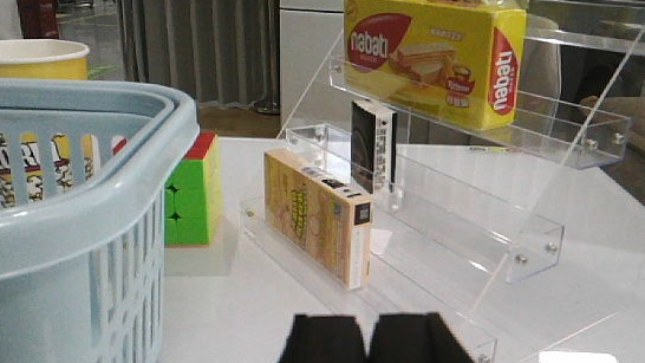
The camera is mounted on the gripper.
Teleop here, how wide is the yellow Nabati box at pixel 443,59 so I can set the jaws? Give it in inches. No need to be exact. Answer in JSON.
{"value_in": 4}
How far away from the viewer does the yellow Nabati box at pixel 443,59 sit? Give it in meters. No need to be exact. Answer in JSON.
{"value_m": 0.48}
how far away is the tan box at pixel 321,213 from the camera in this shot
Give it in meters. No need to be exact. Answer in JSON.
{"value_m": 0.51}
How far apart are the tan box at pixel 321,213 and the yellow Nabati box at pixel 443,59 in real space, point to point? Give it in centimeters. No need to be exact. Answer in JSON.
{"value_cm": 16}
